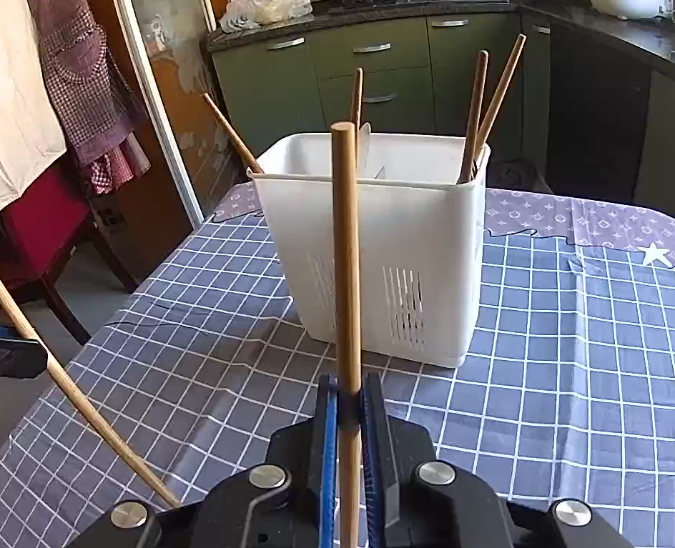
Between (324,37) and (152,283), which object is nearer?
(152,283)

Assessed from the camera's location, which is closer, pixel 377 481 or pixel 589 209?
pixel 377 481

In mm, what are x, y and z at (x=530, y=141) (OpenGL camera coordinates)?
(850, 593, -1759)

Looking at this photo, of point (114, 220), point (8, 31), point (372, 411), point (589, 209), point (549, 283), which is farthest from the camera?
point (114, 220)

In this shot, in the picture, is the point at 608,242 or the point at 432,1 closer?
the point at 608,242

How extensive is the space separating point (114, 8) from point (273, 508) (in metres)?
1.341

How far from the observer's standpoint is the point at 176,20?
53.00 inches

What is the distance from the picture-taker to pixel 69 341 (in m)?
1.518

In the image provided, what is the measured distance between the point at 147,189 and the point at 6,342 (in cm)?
138.3

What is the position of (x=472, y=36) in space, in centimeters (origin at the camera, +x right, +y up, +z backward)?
(54.0, 96.1, -153.6)

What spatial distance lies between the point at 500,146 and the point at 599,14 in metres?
0.805

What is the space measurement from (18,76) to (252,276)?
107.9 centimetres

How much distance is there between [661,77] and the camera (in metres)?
0.728

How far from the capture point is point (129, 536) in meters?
0.059

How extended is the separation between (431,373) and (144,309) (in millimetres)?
305

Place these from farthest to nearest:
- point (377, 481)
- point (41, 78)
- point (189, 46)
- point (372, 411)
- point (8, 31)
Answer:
point (189, 46) → point (41, 78) → point (8, 31) → point (372, 411) → point (377, 481)

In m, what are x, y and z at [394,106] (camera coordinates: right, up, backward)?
(0.238, 0.707, -1.759)

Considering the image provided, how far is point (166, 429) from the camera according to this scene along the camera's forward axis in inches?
12.49

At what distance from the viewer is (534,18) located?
1326 millimetres

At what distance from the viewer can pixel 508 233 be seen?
43.1 centimetres

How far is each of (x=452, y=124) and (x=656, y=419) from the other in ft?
5.783

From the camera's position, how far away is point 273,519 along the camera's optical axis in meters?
0.071

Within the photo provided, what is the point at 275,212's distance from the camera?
28.0cm
